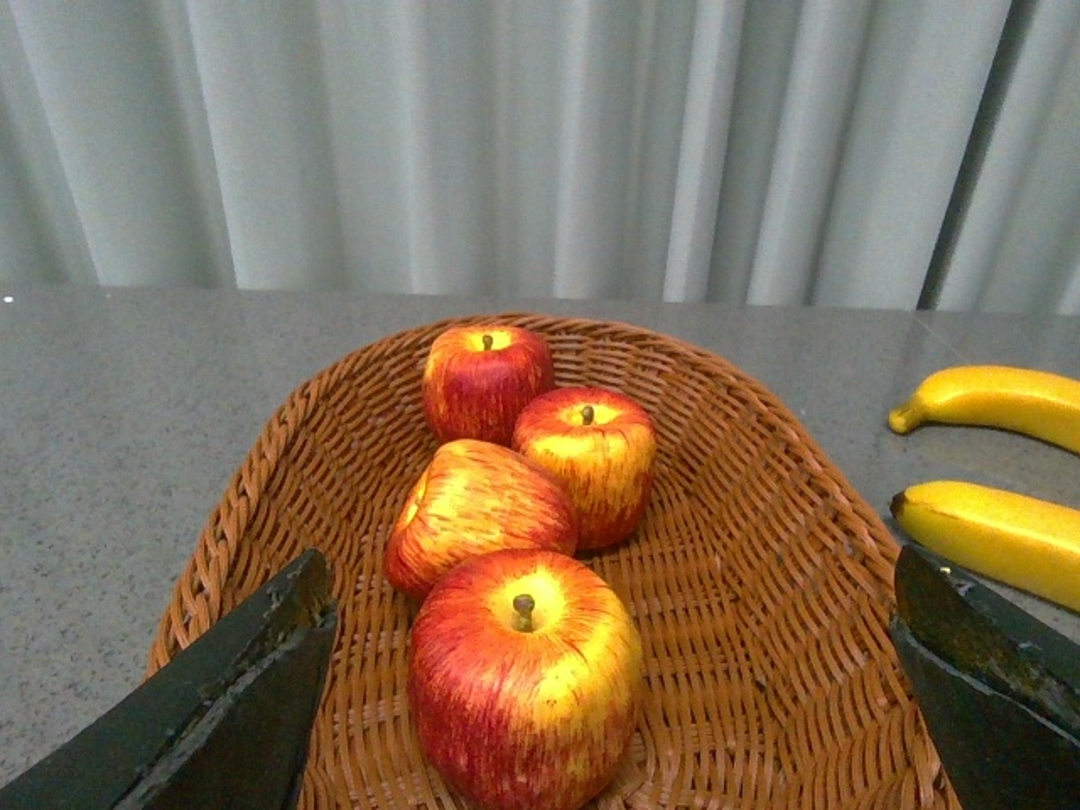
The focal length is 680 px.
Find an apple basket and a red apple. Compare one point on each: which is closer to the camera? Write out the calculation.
Apple basket: at (751, 577), depth ≈ 28.3 cm
Red apple: at (485, 372), depth ≈ 32.5 cm
Compare the depths: 28.3 < 32.5
Closer: apple basket
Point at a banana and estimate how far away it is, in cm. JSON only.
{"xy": [1015, 539], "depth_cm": 30.4}
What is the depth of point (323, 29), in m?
0.57
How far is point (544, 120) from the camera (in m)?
0.59
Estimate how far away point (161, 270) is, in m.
0.65
